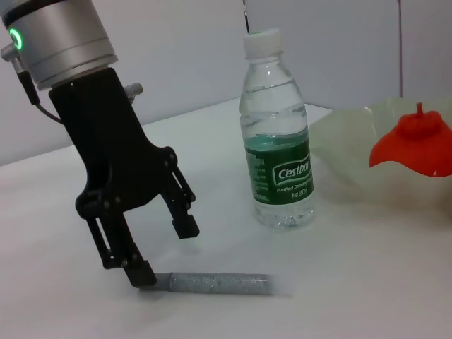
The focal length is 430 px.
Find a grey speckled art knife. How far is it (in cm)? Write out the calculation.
Location: (215, 284)
Edge pixels: (213, 273), (213, 293)
Span in pixels = 293 - 273 = 20 px
Real span ≈ 1.6 cm
Distance from the camera = focal length * real span / span in pixels = 430 * 1.6 / 20 = 34.4 cm
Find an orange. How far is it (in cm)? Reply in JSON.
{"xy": [417, 141], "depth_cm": 41.6}
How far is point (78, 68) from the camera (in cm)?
28.0
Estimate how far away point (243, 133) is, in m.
0.395
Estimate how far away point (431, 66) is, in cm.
54.3
